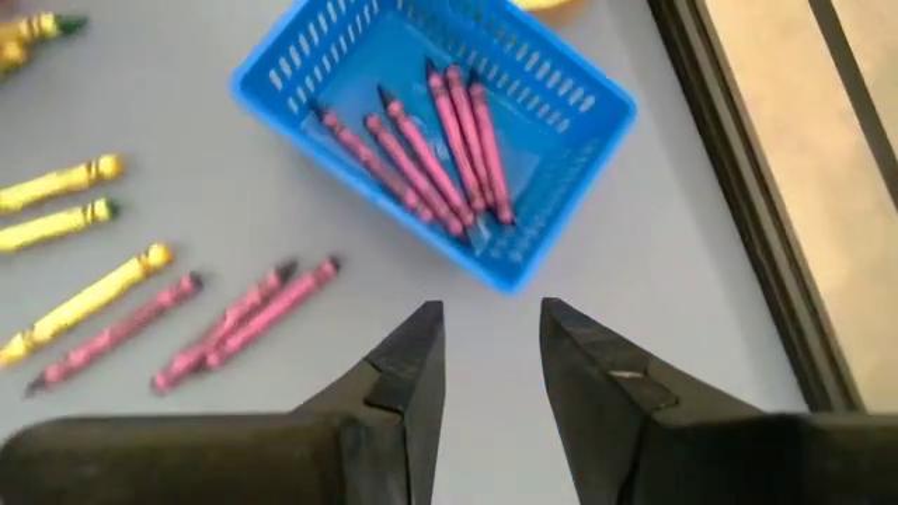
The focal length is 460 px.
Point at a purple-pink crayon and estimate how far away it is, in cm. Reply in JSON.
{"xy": [316, 279], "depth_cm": 23.6}
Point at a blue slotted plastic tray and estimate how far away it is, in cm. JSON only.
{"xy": [344, 46], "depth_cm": 23.9}
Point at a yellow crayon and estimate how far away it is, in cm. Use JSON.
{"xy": [150, 261], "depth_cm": 22.5}
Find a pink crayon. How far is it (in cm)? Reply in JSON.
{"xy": [79, 358], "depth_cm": 21.8}
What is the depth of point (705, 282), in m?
0.278
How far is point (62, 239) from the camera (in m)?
0.225
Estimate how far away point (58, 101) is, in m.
0.229
